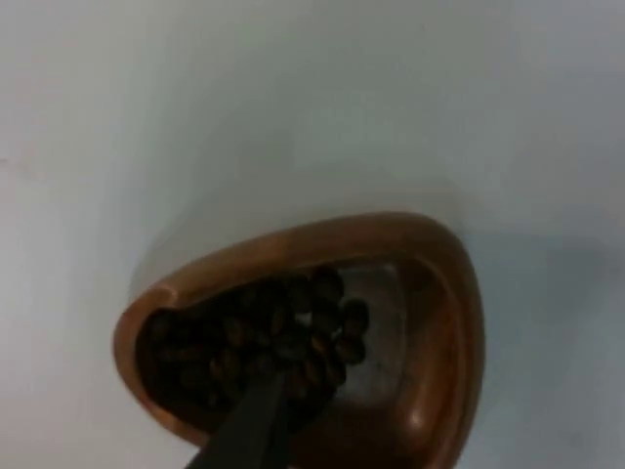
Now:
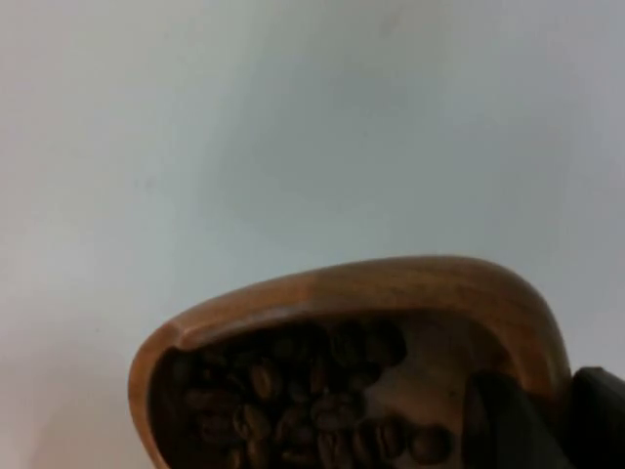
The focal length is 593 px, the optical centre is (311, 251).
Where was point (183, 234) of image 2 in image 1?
[87, 243]
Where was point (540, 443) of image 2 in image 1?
on the gripper
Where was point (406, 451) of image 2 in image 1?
moved
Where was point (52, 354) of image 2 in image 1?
out of view
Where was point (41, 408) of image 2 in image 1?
out of view
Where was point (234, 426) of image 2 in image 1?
moved
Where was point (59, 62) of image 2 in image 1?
out of view
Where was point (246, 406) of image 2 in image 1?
moved
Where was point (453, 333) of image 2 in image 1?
moved
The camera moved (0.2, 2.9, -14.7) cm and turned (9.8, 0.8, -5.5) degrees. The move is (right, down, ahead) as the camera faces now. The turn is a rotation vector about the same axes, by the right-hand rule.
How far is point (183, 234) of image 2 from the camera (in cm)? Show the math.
Same point in image 1: (87, 243)
Lens distortion: small
Without the rotation = (87, 243) rotated by (-9.8, -0.8, 5.5) degrees = (72, 323)
Shift in x = 72 - 183 = -111 px
Pixels from centre = 72 - 311 = -239 px
Depth = (focal length * move right - pixels from centre * move ahead) / shift = (593 * 0.2 - (-239) * (-14.7)) / (-111) = (118.6 - 3513.3) / (-111) = -3394.7 / (-111) = 30.6 cm
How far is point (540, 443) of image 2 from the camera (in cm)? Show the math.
Same point in image 1: it moves with the camera, so can't triangulate
Estimated depth ≈ 8.8 cm
